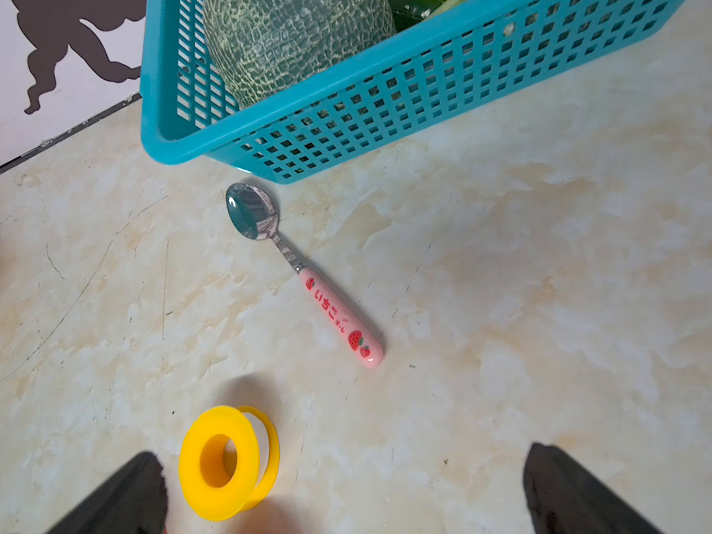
From where this photo was taken, how far away is the point at x=170, y=76? (Unit: inches)
Answer: 10.0
Which one's nearer, the point at x=504, y=140 or the point at x=583, y=399?
Answer: point at x=583, y=399
Compared with the point at x=183, y=433, is the point at x=574, y=196 farther from the camera?
Answer: No
I need to know: is the point at x=522, y=200 nearer the camera than the point at x=442, y=486 is?
Answer: No
